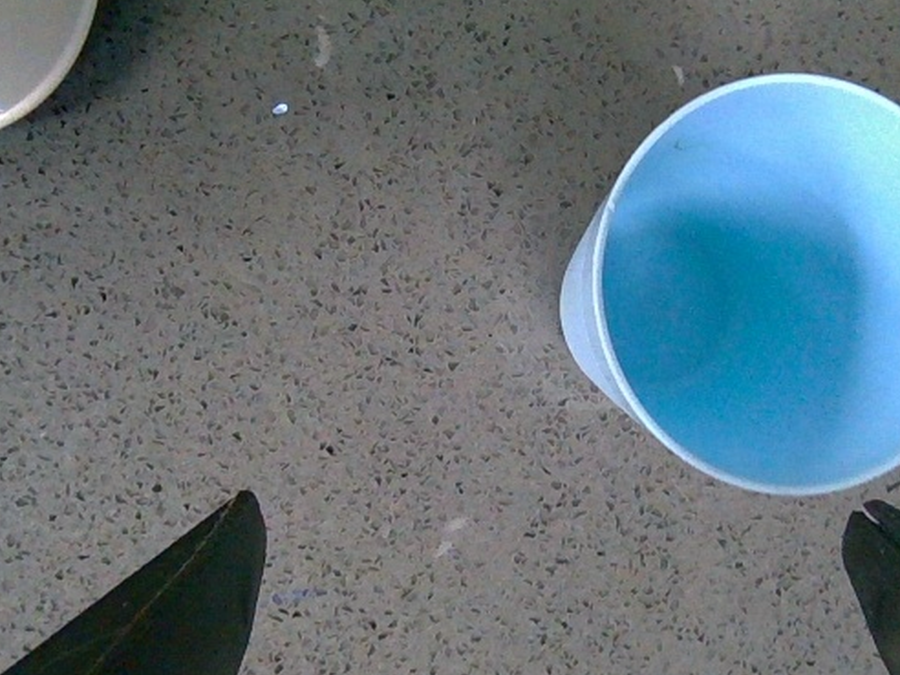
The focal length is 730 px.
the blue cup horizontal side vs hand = right
